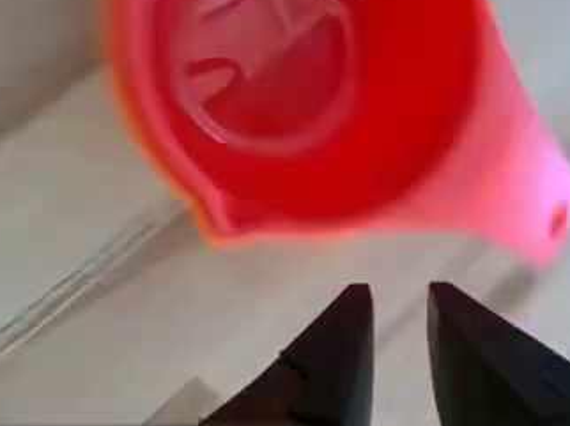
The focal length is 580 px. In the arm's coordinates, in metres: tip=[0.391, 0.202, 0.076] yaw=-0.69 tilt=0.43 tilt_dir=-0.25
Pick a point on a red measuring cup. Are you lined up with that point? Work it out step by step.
Red measuring cup: pixel (287, 57)
Spot straight below the gripper: (284, 223)
Error right in the image ~ -0.001 m
Error up in the image ~ 0.051 m
Image right, in the arm's axes = (cos(yaw), sin(yaw)) = (cos(-0.69), sin(-0.69)) = (0.771, -0.637)
Image up, in the arm's axes = (-sin(yaw), cos(yaw)) = (0.637, 0.771)
Move = error right * image right + error up * image up = -0.001 * (0.771, -0.637) + 0.051 * (0.637, 0.771) = (0.032, 0.040) m
New position = tip + move = (0.391, 0.202) + (0.032, 0.040) = (0.423, 0.242) m
Distance to move = sqrt(0.032**2 + 0.040**2) = 0.051 m
Lined up (within 0.02 m)? 0.051 >= 0.02, so no
